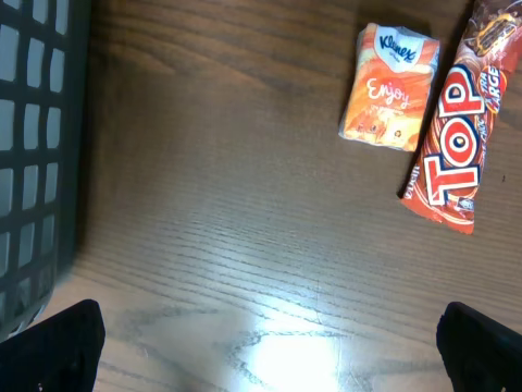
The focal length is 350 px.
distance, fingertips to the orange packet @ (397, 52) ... 19.7 centimetres.
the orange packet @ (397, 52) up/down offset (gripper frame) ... 5.6 centimetres up.
